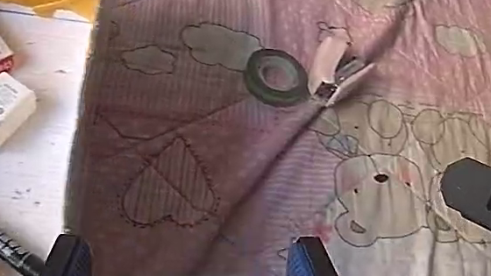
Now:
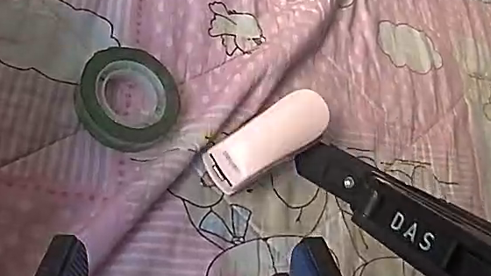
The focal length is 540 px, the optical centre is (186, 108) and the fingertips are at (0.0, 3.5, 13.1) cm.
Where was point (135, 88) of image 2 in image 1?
[279, 71]
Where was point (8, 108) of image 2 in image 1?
[206, 85]
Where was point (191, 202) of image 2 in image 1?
[320, 132]
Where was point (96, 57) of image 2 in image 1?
[253, 55]
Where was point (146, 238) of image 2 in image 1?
[296, 151]
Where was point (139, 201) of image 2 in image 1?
[288, 132]
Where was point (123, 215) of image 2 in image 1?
[279, 140]
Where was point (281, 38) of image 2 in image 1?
[364, 39]
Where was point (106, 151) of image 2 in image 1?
[266, 106]
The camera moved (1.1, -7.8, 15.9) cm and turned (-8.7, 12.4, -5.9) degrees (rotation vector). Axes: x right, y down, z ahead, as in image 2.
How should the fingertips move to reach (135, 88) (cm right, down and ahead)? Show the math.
Same point in image 1: (279, 71)
Lens distortion: small
With the camera's turn undone = (279, 71) rotated by (8.7, -12.4, 5.9) degrees = (169, -8)
Parallax in y = -8 − 88 = -96 px
Pixels from centre = -8 − 108 = -116 px
Depth = (focal length × move down − pixels from centre × move ahead) ÷ parallax = (540 × (-7.8) − (-116) × 15.9) ÷ (-96) = (-4212 − (-1844.4)) ÷ (-96) = -2367.6 ÷ (-96) = 24.7 cm
Right of the camera = (x − centre x) × depth ÷ focal length = (135 − 186) × 24.7 ÷ 540 = -2.3 cm
Down from the camera = (y − centre y) × depth ÷ focal length = (88 − 108) × 24.7 ÷ 540 = -0.9 cm
From the fingertips = (right, down, depth) − fingertips = (-2.3, -0.9, 24.7) − (0.0, 3.5, 13.1) = (-2.3, -4.4, 11.6) cm
Between the fingers? no
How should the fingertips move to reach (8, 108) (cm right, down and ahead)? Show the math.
Same point in image 1: (206, 85)
Lens distortion: small
With the camera's turn undone = (206, 85) rotated by (8.7, -12.4, 5.9) degrees = (94, -3)
Parallax in y = -3 − 108 = -111 px
Pixels from centre = -3 − 108 = -111 px
Depth = (focal length × move down − pixels from centre × move ahead) ÷ parallax = (540 × (-7.8) − (-111) × 15.9) ÷ (-111) = (-4212 − (-1764.9)) ÷ (-111) = -2447.1 ÷ (-111) = 22.0 cm
Right of the camera ≈ -7.6 cm
Down from the camera ≈ 0.0 cm
From the fingertips = (right, down, depth) − fingertips = (-7.6, 0.0, 22.0) − (0.0, 3.5, 13.1) = (-7.6, -3.5, 8.9) cm
Between the fingers? no
